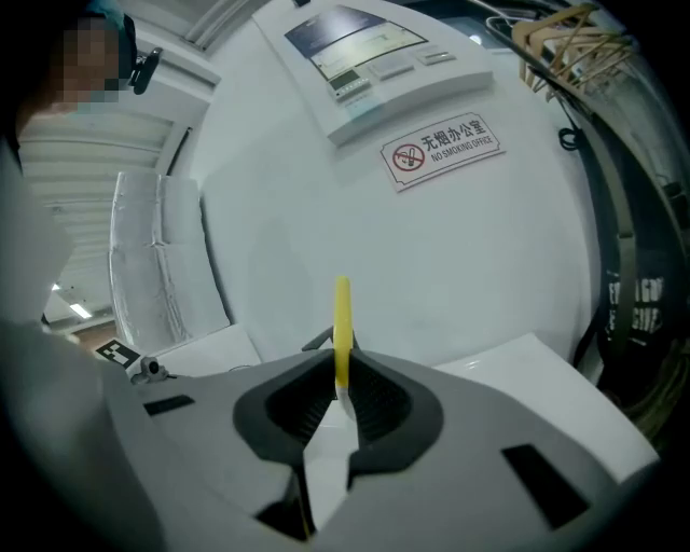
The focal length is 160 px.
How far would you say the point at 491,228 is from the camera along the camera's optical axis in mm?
239

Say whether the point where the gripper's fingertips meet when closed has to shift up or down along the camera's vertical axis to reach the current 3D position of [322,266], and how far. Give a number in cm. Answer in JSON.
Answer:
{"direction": "up", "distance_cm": 6.8}

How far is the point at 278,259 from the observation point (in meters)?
0.42

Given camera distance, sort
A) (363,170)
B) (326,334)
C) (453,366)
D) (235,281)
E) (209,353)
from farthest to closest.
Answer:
(235,281)
(209,353)
(363,170)
(453,366)
(326,334)

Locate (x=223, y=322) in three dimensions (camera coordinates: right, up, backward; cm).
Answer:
(-45.0, -18.3, -50.0)

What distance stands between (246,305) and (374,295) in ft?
1.42

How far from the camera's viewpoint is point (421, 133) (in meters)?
0.26

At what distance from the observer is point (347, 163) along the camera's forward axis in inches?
13.09

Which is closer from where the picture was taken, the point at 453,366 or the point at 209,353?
the point at 453,366

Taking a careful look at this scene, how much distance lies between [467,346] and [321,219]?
0.42 m

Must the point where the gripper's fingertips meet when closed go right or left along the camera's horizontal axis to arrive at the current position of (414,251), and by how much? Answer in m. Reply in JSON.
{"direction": "right", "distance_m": 0.140}

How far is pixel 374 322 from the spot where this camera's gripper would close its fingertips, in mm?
256

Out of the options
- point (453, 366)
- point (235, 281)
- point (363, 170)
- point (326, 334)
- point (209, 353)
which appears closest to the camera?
point (326, 334)

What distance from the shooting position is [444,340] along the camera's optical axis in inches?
11.47

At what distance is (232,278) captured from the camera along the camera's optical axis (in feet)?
1.68

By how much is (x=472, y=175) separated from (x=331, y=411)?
0.56 m

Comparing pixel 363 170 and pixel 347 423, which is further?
pixel 363 170

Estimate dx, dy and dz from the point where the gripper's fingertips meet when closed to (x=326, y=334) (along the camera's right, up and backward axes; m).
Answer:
(-0.023, -0.039, -0.126)

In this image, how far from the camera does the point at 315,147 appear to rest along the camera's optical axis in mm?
355

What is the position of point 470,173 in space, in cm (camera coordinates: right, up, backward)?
(24.2, 19.5, -24.1)

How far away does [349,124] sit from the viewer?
0.913 ft

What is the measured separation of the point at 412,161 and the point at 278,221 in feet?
1.17

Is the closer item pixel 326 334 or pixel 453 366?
pixel 326 334

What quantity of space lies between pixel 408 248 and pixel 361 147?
255 millimetres

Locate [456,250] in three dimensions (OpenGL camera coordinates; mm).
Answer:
(208, 42, -272)

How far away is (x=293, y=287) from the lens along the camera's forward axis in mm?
415

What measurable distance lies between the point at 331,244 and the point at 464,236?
275 millimetres
